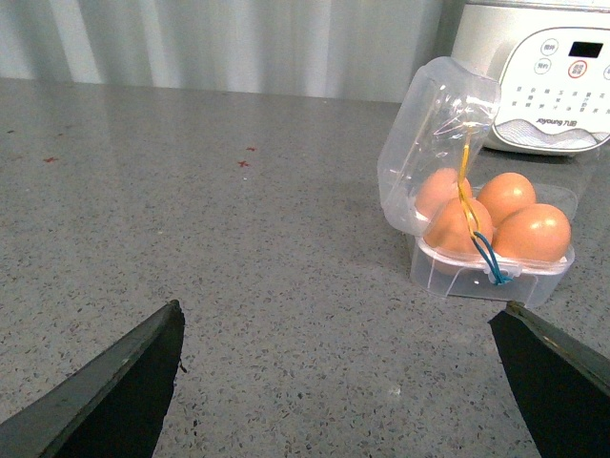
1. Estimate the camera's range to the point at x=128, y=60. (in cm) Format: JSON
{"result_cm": 71.0}
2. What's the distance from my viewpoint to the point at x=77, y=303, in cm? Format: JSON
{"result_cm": 23.6}
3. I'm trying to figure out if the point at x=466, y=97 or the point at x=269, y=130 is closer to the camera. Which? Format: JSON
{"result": "point at x=466, y=97"}
